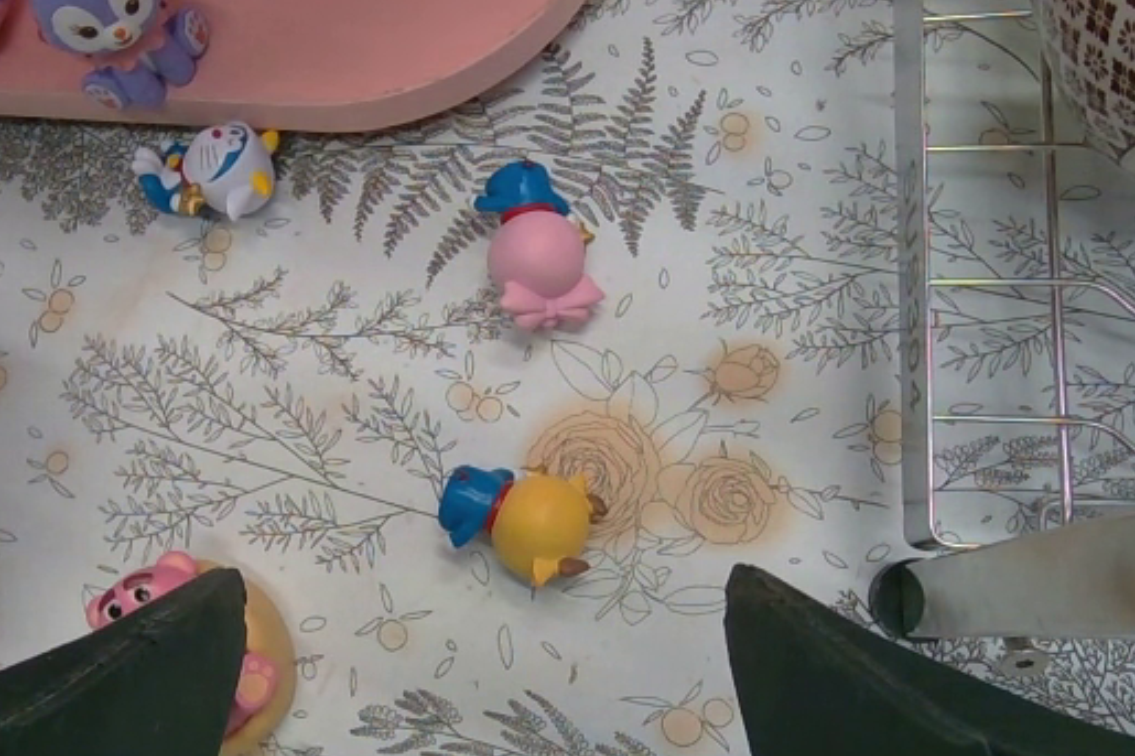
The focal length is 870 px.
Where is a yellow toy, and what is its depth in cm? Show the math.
Location: (538, 516)
Opposite edges: (444, 496), (587, 540)
Size in pixels = sqrt((587 - 444)**2 + (540 - 496)**2) = 150 px
True size ~ 4.2 cm
Distance = focal length * true size / size in pixels = 870 * 4.2 / 150 = 24.4 cm
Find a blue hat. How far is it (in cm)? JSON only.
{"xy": [523, 181], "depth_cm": 26.4}
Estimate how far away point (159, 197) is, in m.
0.287
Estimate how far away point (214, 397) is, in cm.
28.8
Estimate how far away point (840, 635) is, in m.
0.107
